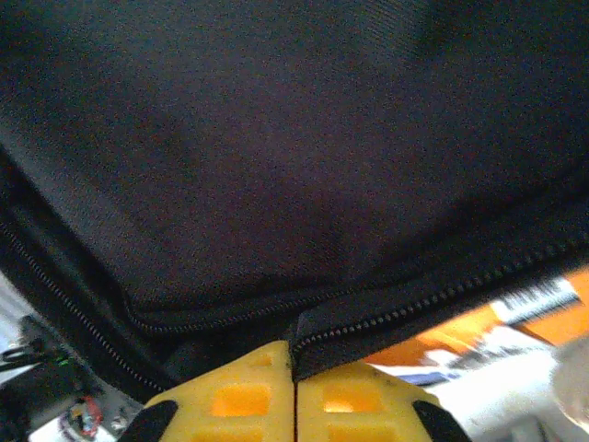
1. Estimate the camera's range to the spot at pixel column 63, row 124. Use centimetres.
15.1 centimetres
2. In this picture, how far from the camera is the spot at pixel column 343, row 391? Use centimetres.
7.1 centimetres
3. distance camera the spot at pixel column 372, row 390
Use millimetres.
69 millimetres
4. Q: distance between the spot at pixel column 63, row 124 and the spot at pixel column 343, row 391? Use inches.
6.1 inches
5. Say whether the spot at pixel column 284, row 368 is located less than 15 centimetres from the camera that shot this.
Yes
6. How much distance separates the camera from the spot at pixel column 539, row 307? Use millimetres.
176 millimetres
